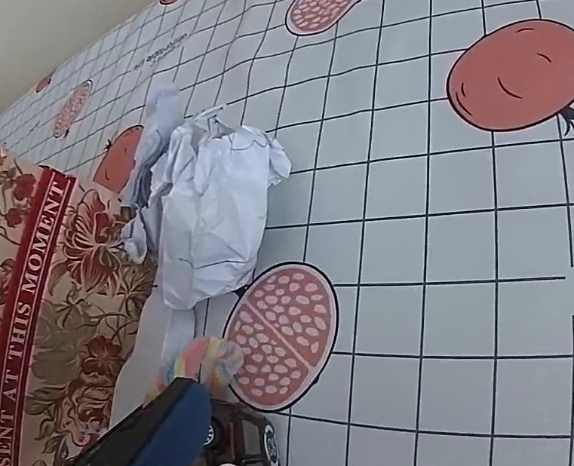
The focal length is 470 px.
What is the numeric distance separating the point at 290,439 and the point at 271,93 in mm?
187

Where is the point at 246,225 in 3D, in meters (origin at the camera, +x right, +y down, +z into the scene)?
(-0.017, -0.003, 0.193)

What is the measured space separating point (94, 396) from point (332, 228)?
0.163 metres

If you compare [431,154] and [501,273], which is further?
[431,154]

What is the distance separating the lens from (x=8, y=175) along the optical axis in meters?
0.198

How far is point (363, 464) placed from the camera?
16.6cm

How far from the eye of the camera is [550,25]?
7.06 inches

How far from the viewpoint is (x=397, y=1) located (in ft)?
0.783

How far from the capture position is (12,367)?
0.197 m

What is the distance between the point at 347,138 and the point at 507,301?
0.366 ft

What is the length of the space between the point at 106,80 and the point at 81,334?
0.955 ft

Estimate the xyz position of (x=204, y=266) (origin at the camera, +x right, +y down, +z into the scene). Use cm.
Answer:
(-3.5, 1.4, 19.2)

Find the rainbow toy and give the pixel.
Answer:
(201, 356)

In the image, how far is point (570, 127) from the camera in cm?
16.0

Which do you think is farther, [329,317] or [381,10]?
[381,10]

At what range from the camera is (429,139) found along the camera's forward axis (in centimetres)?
19.6

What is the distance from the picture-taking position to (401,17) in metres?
0.232

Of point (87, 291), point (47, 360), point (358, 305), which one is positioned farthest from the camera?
point (87, 291)
